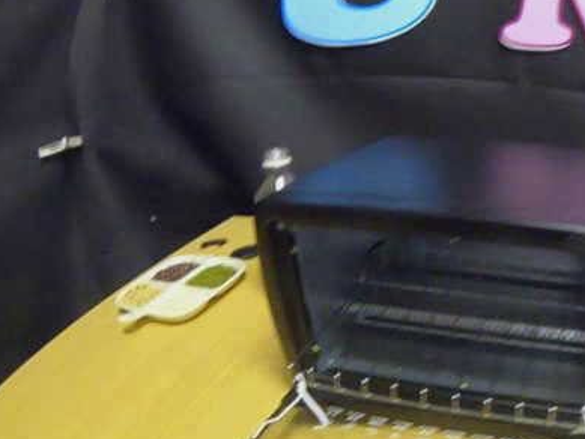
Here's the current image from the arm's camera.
depth of point (x=472, y=193)
I need it in m.
=> 0.301
Give me the depth of point (x=367, y=87). I need it in m.
=> 0.803
Identify whichever of point (x=420, y=281) and point (x=451, y=420) lies farther from the camera.
=> point (x=420, y=281)
How far is point (x=131, y=254) from where the picture was taken? I need it in m.
=> 1.002
Point (x=269, y=304) or point (x=262, y=134): which one is nearer the camera?
=> point (x=269, y=304)
Length of the straight line joining point (x=262, y=134) and point (x=472, y=193)? I need it in m.
=> 0.624
